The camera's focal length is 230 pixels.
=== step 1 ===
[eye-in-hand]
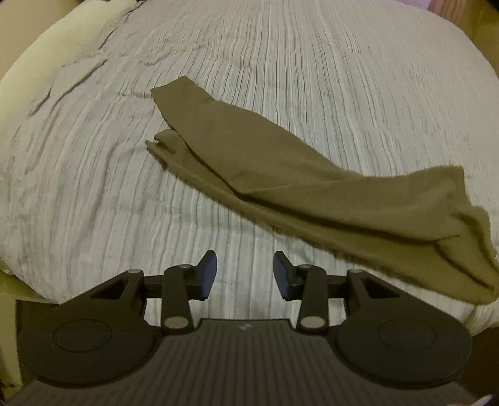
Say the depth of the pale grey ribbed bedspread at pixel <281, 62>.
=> 19.6 inches
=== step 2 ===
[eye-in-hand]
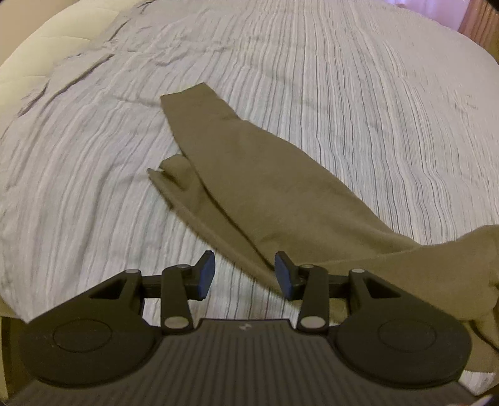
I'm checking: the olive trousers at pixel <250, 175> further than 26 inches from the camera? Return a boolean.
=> false
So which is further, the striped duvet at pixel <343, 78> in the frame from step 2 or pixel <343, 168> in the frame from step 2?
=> the striped duvet at pixel <343, 78> in the frame from step 2
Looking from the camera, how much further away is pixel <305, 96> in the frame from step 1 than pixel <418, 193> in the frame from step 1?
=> 5.5 inches
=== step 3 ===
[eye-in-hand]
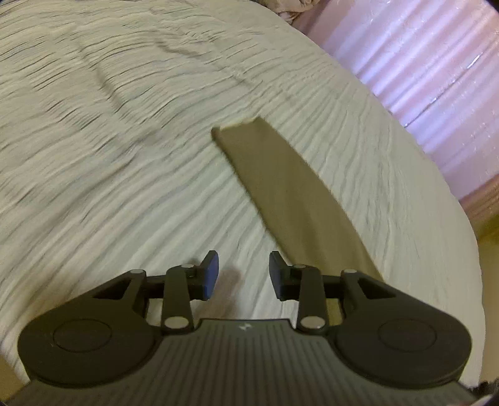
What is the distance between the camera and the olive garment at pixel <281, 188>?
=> 10.9 inches
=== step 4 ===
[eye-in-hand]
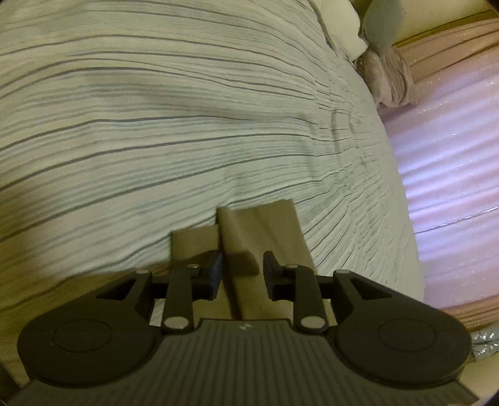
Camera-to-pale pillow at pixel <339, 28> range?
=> 25.9 inches
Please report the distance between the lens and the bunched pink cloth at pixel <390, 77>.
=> 44.2 inches
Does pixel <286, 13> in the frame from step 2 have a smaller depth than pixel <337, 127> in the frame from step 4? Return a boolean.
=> false
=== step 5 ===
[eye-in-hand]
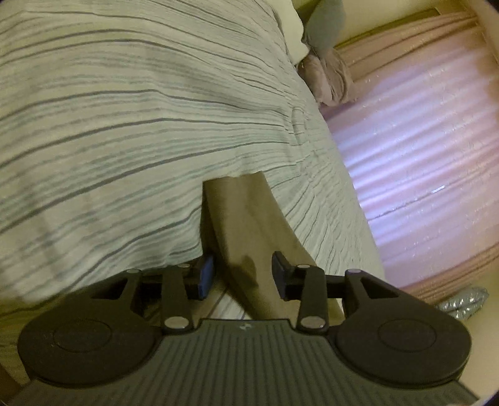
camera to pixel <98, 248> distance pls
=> 3.1 inches
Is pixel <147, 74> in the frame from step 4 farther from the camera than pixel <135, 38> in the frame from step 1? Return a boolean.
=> false
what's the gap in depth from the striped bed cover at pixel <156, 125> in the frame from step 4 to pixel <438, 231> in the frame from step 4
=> 45.5 inches
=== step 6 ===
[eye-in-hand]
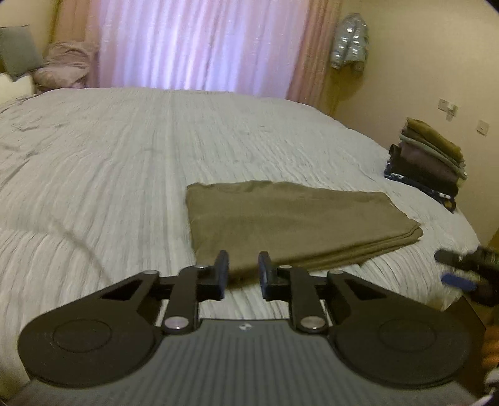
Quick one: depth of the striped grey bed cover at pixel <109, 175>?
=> 14.4 inches
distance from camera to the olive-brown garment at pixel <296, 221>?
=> 12.6 inches
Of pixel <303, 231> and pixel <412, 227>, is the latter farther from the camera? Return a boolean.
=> true
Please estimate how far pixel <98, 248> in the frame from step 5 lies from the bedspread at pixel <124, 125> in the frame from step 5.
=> 2.3 inches
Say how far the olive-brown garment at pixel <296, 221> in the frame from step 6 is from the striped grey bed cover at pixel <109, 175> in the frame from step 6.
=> 12.7 inches
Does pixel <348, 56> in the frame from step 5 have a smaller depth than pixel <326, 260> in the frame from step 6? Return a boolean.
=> false
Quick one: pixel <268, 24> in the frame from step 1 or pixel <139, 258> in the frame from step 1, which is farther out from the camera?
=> pixel <268, 24> in the frame from step 1
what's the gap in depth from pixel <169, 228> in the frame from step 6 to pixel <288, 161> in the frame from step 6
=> 12.6 inches
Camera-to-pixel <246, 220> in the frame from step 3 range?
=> 9.4 inches
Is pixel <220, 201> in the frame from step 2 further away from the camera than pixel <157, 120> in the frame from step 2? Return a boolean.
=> false
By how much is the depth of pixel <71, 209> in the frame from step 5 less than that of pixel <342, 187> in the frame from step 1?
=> 9.8 inches
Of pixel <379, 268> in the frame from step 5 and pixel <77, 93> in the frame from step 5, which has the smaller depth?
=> pixel <77, 93> in the frame from step 5
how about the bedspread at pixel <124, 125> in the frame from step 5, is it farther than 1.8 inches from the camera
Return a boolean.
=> true
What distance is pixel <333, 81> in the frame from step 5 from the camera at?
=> 55.1 inches
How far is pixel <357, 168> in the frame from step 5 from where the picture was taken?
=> 65.6 inches
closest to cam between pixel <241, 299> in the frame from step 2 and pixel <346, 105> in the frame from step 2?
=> pixel <241, 299> in the frame from step 2
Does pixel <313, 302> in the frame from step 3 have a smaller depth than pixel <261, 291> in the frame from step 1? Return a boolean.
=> true
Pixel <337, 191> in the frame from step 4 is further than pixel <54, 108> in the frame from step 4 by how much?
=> 10.4 inches
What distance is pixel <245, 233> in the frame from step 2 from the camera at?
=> 10.2 inches
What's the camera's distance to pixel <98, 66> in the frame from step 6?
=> 50.7 inches
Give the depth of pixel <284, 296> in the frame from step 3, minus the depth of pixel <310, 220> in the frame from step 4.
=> -6.4 inches
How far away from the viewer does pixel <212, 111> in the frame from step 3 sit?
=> 11.5 inches
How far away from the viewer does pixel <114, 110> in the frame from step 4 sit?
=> 4.4 inches
